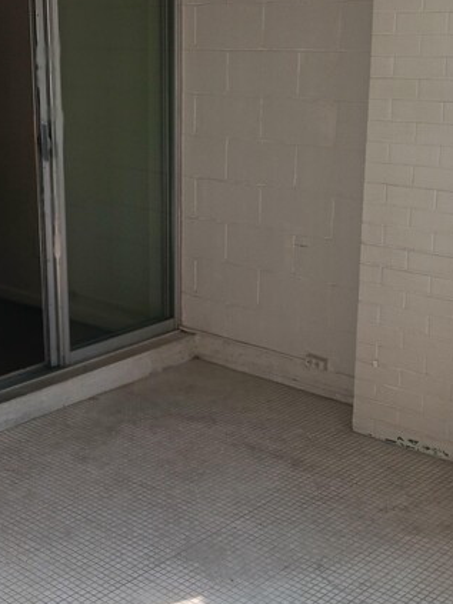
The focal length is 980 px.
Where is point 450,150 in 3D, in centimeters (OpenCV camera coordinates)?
(78, -53, 347)

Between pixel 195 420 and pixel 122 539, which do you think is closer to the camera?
pixel 122 539

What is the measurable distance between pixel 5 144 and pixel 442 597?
11.5 feet

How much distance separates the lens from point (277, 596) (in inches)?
113

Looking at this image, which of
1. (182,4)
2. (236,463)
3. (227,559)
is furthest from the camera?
(182,4)

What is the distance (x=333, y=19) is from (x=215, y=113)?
0.74 m

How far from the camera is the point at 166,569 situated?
2972 mm

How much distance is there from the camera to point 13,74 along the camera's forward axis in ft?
16.9

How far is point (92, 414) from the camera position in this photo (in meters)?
4.09

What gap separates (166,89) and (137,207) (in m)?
0.57

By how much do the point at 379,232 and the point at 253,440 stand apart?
37.2 inches

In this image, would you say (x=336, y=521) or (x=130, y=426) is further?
(x=130, y=426)

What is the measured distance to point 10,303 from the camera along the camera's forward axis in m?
5.42

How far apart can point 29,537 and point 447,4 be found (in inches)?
89.1

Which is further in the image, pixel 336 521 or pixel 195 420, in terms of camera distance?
pixel 195 420

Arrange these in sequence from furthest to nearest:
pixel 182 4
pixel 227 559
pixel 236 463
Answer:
pixel 182 4 → pixel 236 463 → pixel 227 559

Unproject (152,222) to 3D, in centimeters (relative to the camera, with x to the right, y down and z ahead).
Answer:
(-35, -38, 463)

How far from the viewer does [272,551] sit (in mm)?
3083

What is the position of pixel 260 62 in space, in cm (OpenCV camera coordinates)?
(15, -103, 421)

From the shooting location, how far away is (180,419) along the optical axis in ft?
13.3

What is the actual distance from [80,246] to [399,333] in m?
1.47

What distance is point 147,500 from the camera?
338 centimetres

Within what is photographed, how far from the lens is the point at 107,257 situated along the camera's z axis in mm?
4475
